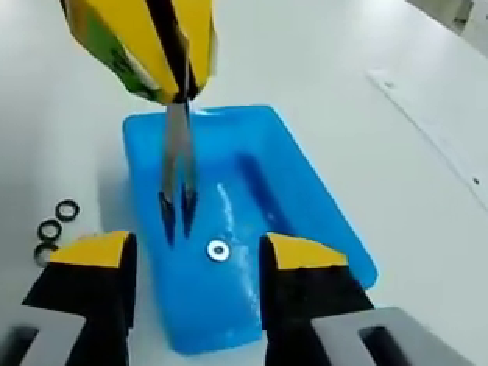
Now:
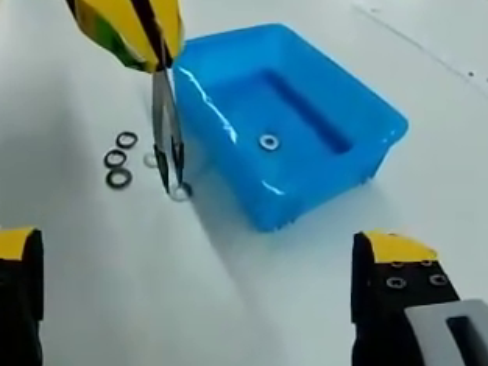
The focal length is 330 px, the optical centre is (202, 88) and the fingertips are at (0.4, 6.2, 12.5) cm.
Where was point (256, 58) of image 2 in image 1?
[235, 140]
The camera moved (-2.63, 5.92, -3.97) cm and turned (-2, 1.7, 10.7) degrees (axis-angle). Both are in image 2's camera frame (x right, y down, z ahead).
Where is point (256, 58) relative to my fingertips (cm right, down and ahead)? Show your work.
Match in image 1: (235, 140)
Lens distortion: small
Corrected for the turn = (235, 140) rotated by (2, -1.7, -10.7) degrees = (233, 122)
Disparity in y = 122 − 58 = 64 px
Pixels from centre = 122 − 88 = 34 px
Depth = (focal length × move down − pixels from centre × move ahead) / disparity = (330 × 5.92 − 34 × (-3.97)) / 64 = (1953.6 − (-134.98)) / 64 = 2088.58 / 64 = 32.6 cm
Right of the camera = (x − centre x) × depth / focal length = (256 − 202) × 32.6 / 330 = 5.3 cm
Down from the camera = (y − centre y) × depth / focal length = (58 − 88) × 32.6 / 330 = -3.0 cm
Offset = (right, down, depth) − fingertips = (5.3, -3.0, 32.6) − (0.4, 6.2, 12.5) = (4.9, -9.2, 20.1) cm
If I closed now, would that point be between the fingertips? no
